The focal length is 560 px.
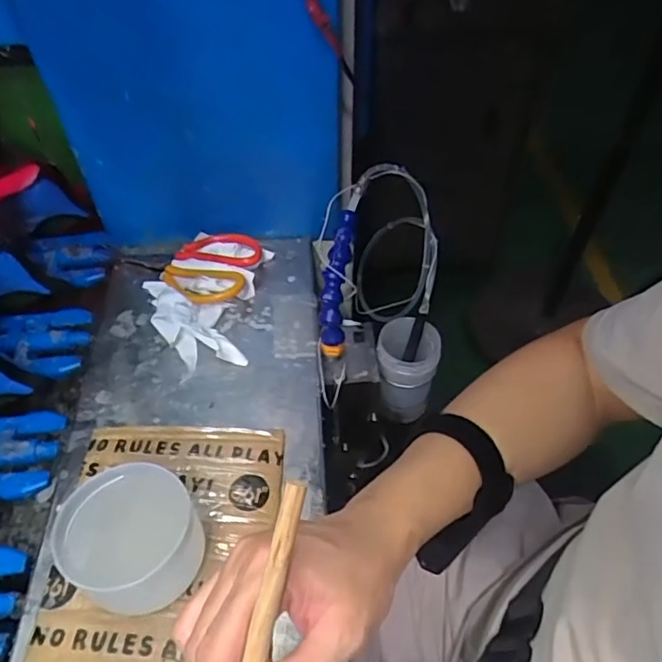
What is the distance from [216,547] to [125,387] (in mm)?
199

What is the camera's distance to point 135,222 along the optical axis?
2.289 ft

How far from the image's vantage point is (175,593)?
1.400 feet

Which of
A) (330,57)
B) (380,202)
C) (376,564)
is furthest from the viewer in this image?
(380,202)

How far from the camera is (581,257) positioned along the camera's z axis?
151.7cm

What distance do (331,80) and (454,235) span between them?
834 mm

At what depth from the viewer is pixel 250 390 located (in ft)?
1.848

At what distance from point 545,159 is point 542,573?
3.098 feet

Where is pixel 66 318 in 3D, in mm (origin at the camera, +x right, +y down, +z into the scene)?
(-320, -15, 681)

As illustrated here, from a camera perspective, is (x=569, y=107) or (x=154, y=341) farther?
(x=569, y=107)

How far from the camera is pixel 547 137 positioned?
42.00 inches

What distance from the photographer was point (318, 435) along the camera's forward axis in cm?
52.3

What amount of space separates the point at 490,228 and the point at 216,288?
89.3cm

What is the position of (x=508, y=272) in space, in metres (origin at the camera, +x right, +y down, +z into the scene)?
(0.488, -0.160, 1.543)

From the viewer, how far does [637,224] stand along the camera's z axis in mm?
1460

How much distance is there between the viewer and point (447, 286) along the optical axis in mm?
1566

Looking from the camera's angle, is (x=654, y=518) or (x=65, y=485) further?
(x=65, y=485)

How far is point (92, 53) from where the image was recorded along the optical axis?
0.522 m

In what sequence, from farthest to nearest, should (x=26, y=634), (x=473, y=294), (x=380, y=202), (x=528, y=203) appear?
1. (x=473, y=294)
2. (x=528, y=203)
3. (x=380, y=202)
4. (x=26, y=634)

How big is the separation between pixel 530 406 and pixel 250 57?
0.413 meters

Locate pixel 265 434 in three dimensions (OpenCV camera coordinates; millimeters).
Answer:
(-60, 95, 518)

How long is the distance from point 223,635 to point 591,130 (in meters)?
1.141
